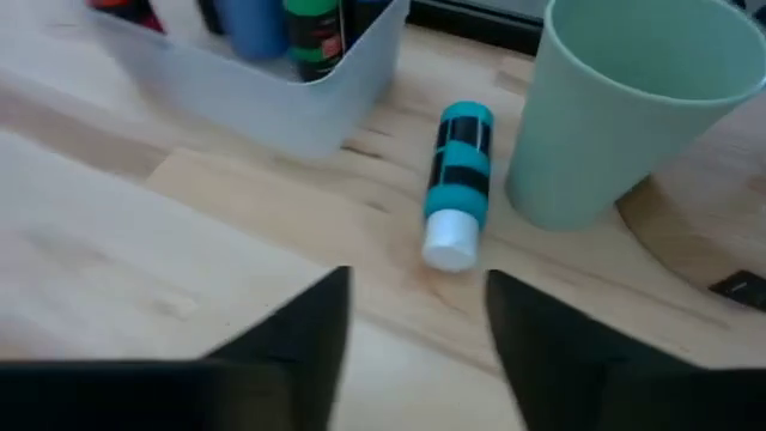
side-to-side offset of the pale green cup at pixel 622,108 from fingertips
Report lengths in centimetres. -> Right by 7.6 cm
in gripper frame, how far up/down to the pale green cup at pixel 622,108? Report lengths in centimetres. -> Up by 4.4 cm
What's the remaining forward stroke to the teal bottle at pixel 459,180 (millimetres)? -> 98 mm
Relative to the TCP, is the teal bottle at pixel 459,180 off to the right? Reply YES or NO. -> YES
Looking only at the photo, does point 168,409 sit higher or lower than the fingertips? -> Lower
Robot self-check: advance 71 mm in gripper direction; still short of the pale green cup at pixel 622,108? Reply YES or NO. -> NO
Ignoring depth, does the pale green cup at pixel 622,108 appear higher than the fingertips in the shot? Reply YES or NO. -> YES
